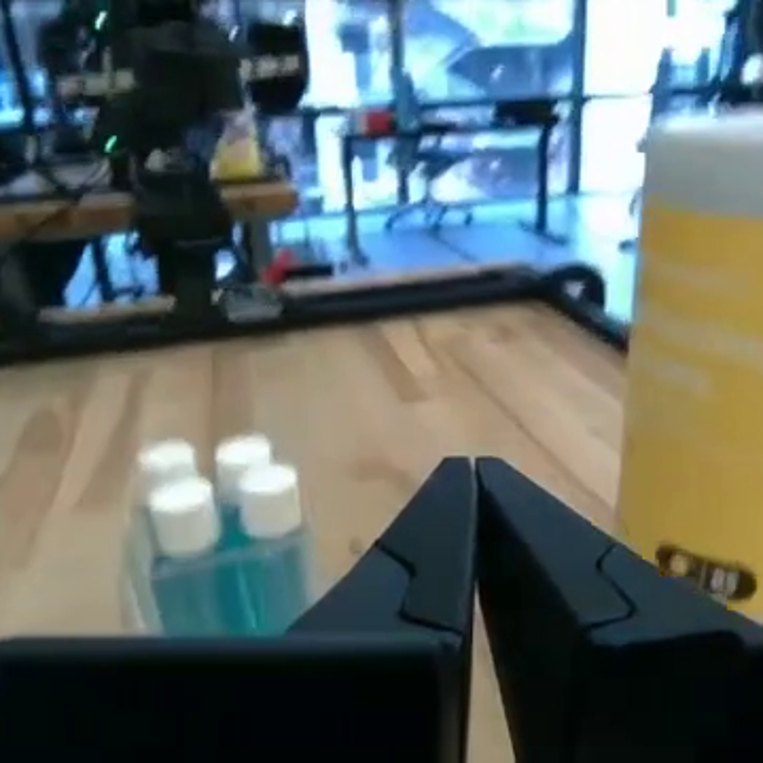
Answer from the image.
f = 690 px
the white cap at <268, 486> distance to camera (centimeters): 26.0
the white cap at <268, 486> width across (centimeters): 2.1
